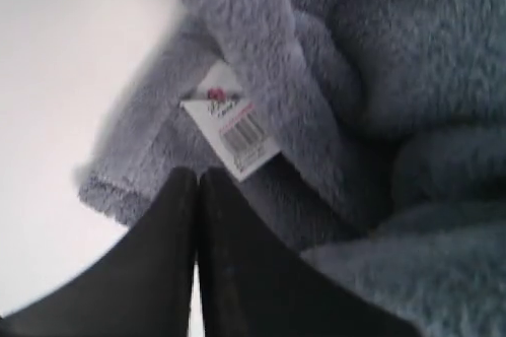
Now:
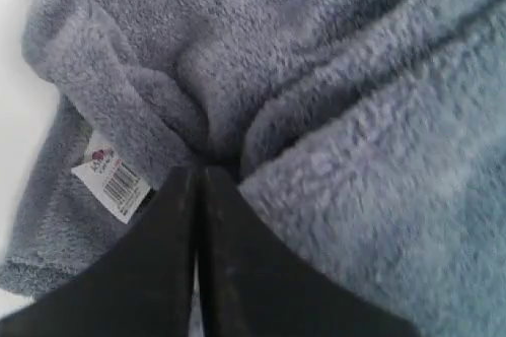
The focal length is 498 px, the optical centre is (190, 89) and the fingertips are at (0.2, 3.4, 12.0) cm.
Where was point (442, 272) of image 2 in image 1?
out of view
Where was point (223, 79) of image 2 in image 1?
[437, 72]
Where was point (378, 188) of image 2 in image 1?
out of view
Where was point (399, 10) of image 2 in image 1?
out of view
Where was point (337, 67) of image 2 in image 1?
out of view
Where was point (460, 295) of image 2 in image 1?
out of view
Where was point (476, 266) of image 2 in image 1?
out of view
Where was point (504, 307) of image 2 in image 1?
out of view
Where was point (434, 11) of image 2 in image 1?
out of view
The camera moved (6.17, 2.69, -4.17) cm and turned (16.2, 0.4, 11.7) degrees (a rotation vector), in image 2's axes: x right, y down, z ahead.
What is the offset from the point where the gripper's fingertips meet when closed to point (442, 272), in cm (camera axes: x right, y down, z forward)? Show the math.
Match in image 1: out of view, so can't triangulate
Depth ≈ 13.4 cm
Right of the camera = (x - centre x) * depth / focal length = (442 - 190) * 13.4 / 498 = 6.8 cm
Down from the camera = (y - centre y) * depth / focal length = (272 - 89) * 13.4 / 498 = 4.9 cm
From the fingertips = (right, down, depth) - fingertips = (6.8, 4.9, 13.4) - (0.2, 3.4, 12.0) = (6.6, 1.5, 1.4) cm
If I closed now, would that point be between the fingertips? no
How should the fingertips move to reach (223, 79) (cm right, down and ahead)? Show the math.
Match in image 1: (437, 72)
Lens distortion: small
Without the rotation = (437, 72) rotated by (-16.2, -0.4, -11.7) degrees = (442, 163)
Parallax in x = 442 - 223 = 219 px
Pixels from centre = 442 - 190 = 252 px
Depth = (focal length * move right - pixels from centre * move ahead) / parallax = (498 * 6.17 - 252 * (-4.17)) / 219 = (3072.66 - (-1050.84)) / 219 = 4123.5 / 219 = 18.8 cm
Right of the camera = (x - centre x) * depth / focal length = (223 - 190) * 18.8 / 498 = 1.2 cm
Down from the camera = (y - centre y) * depth / focal length = (79 - 89) * 18.8 / 498 = -0.4 cm
From the fingertips = (right, down, depth) - fingertips = (1.2, -0.4, 18.8) - (0.2, 3.4, 12.0) = (1.0, -3.8, 6.8) cm
If I closed now, would that point be between the fingertips? no
